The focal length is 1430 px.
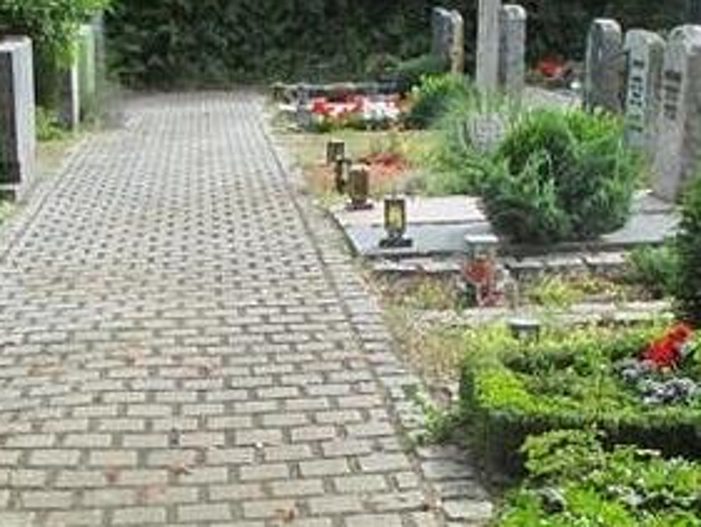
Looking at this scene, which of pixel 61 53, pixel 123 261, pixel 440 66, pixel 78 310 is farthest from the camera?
pixel 440 66

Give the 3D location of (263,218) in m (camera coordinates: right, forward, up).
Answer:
(-0.73, 11.90, 0.37)

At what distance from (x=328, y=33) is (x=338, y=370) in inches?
885

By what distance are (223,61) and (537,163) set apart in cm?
1880

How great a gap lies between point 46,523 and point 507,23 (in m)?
14.7

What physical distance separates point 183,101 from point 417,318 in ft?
57.1

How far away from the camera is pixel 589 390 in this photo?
590 centimetres

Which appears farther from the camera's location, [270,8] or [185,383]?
[270,8]

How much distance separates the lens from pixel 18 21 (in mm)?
15995

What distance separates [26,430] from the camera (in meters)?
6.09

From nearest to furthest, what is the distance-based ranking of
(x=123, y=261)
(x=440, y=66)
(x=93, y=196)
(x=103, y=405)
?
(x=103, y=405)
(x=123, y=261)
(x=93, y=196)
(x=440, y=66)

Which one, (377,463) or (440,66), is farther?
(440,66)

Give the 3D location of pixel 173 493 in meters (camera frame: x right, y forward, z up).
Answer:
(-0.66, 5.31, -0.86)

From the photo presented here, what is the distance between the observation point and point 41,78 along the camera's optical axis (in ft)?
60.0

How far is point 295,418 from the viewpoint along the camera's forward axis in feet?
20.5

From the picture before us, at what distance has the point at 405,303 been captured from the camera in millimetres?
8592

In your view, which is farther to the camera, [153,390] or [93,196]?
[93,196]

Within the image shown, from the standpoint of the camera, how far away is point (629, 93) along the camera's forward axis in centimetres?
1410

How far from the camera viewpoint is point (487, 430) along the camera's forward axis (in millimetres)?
5432

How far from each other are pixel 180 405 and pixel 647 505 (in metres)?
2.56

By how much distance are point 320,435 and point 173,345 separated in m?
1.81

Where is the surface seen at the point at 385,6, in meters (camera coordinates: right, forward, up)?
(0.71, 29.21, 5.23)

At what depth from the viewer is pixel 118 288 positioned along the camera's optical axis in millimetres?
9164
